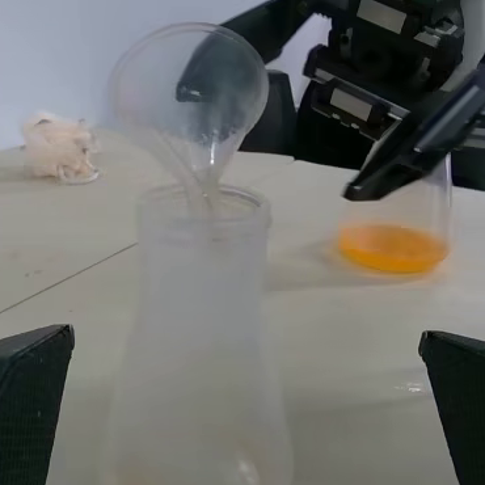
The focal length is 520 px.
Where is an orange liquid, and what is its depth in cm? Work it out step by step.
Position in the image: (383, 247)
Edge pixels: (337, 241), (446, 255)
Size in the image = sqrt((446 - 337)**2 + (255 - 241)**2) = 110 px
Actual size ~ 9.2 cm
Distance = focal length * actual size / size in the image = 520 * 9.2 / 110 = 43.5 cm
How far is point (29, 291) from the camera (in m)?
0.38
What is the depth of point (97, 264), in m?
0.43
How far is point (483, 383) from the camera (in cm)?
8.1
